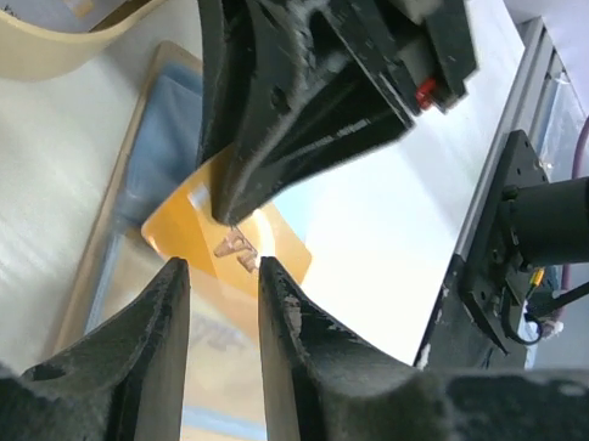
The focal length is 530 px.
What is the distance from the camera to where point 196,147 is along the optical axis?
8.50 inches

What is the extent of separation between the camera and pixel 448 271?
1.212ft

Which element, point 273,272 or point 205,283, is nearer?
point 273,272

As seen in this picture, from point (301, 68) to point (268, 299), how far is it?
54mm

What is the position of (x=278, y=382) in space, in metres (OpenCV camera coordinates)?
(-0.003, 0.028, 0.091)

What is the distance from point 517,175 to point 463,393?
1.510 ft

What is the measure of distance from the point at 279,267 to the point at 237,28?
74mm

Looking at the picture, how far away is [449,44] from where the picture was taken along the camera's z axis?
0.464ft

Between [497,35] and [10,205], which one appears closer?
[10,205]

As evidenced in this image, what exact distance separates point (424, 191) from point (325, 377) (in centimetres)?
30.7

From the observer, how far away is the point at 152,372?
7.5 centimetres

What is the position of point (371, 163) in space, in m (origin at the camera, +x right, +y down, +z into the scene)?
(0.045, -0.034, 0.322)

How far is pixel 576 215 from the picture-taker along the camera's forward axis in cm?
38.4

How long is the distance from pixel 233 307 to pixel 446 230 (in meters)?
0.206

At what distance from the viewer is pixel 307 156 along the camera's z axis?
19.4 cm

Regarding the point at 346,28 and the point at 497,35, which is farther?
the point at 497,35

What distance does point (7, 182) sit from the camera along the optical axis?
0.535ft

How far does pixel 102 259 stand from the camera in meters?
0.180

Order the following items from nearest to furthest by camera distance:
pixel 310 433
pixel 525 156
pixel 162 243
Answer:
pixel 310 433 → pixel 162 243 → pixel 525 156

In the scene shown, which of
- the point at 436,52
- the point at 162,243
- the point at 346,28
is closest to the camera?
the point at 346,28

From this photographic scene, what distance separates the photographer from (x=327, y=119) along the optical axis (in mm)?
178

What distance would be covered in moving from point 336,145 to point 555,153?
17.16 inches

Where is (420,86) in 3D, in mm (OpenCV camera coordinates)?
(38, -41, 167)
